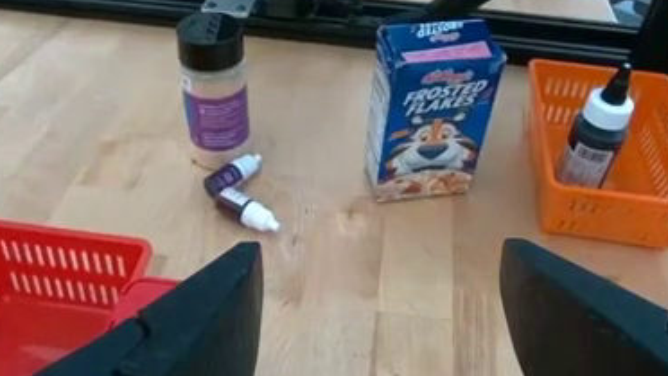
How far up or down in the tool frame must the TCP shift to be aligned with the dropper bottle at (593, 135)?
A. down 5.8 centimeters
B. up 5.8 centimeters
A

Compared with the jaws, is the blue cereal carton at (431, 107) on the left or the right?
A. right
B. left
A

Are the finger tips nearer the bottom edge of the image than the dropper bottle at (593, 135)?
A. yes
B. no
A

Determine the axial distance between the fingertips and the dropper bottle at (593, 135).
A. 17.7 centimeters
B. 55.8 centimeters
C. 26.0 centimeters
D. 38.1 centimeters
C

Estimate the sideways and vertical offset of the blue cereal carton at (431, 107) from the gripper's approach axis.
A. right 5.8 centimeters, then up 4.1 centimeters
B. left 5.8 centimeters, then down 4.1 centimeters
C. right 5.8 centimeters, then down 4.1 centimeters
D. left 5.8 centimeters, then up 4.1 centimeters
C

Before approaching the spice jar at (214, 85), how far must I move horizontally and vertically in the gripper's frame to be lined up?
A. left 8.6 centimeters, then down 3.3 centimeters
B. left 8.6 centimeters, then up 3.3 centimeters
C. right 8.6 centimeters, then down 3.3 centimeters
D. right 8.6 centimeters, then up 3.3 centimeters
A

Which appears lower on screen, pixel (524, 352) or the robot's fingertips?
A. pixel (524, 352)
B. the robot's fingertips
A

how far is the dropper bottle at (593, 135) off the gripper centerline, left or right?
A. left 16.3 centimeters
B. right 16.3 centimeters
B

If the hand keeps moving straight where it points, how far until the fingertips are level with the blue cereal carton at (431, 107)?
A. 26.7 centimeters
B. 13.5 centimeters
A

